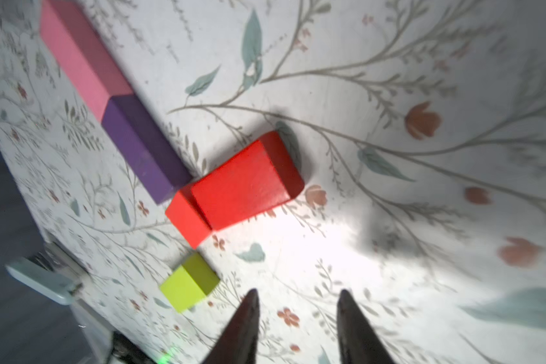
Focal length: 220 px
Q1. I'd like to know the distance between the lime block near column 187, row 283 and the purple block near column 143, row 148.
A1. 0.097 m

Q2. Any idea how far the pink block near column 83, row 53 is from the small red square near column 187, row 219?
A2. 0.104 m

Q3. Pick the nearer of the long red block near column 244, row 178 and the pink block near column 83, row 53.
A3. the long red block

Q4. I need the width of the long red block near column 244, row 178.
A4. 0.027 m

